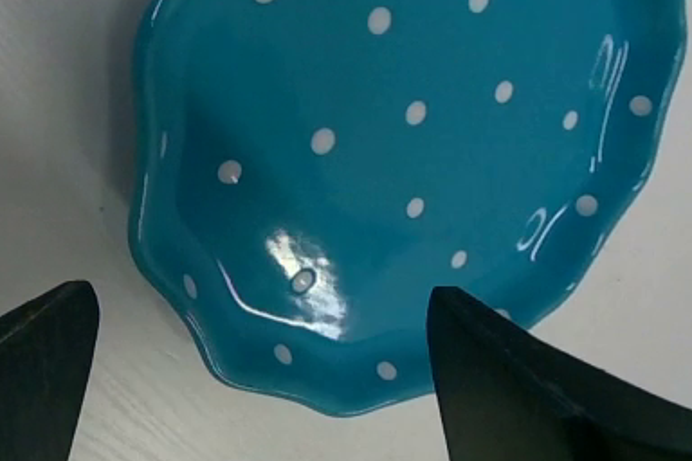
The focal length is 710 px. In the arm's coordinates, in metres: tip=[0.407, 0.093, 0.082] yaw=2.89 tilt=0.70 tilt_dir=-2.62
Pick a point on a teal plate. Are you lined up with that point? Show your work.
Teal plate: at (409, 53)
Spot straight below the gripper: (177, 222)
Error right in the picture: about 0.075 m
Error up in the picture: about 0.037 m
Picture right, in the arm's axes = (cos(yaw), sin(yaw)) = (cos(2.89), sin(2.89)) = (-0.969, 0.249)
Picture up, in the arm's axes = (-sin(yaw), cos(yaw)) = (-0.249, -0.969)
Move = error right * picture right + error up * picture up = 0.075 * (-0.969, 0.249) + 0.037 * (-0.249, -0.969) = (-0.082, -0.017) m
Target = tip + move = (0.407, 0.093) + (-0.082, -0.017) = (0.325, 0.076) m
Distance to move = sqrt((-0.082)^2 + (-0.017)^2) = 0.084 m
Lined up (within 0.02 m)? 0.084 >= 0.02, so no
